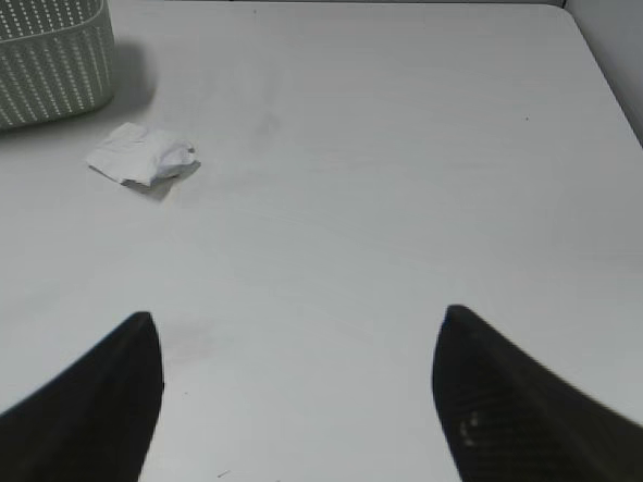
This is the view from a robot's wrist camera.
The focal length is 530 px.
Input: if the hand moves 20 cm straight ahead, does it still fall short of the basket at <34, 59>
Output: yep
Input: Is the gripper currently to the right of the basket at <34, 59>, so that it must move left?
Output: yep
